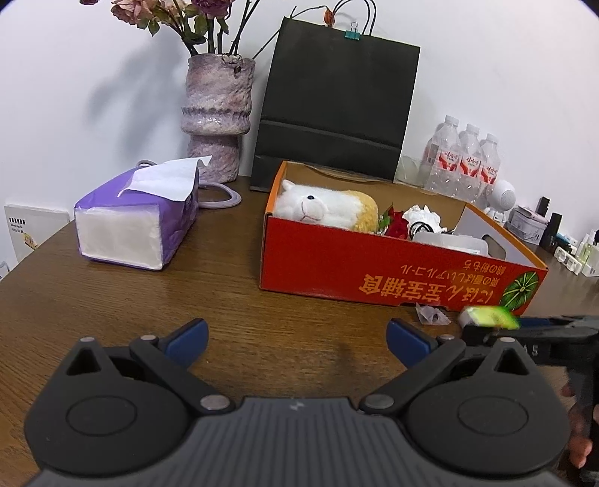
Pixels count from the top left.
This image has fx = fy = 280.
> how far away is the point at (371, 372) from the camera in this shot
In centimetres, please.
18.2
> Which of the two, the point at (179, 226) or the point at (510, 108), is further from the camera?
point at (510, 108)
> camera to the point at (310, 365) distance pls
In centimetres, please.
18.1
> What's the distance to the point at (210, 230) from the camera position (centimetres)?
33.1
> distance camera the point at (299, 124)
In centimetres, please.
44.5
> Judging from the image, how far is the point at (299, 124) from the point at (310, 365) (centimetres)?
39.7
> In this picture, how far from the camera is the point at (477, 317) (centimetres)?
22.1
